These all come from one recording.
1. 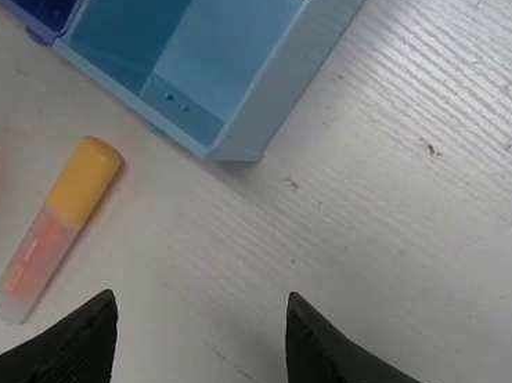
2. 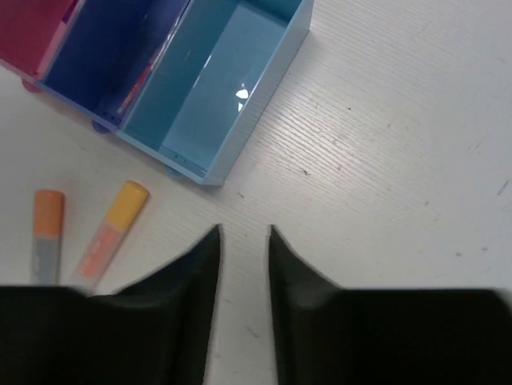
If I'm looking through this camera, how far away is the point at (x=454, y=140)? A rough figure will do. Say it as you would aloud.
twenty-eight centimetres
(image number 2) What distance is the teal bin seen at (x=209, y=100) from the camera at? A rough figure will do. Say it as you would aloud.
thirty centimetres
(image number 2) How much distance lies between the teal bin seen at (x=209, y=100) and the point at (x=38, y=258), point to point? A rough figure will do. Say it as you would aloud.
twenty-two centimetres
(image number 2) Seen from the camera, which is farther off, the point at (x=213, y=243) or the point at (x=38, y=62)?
the point at (x=38, y=62)
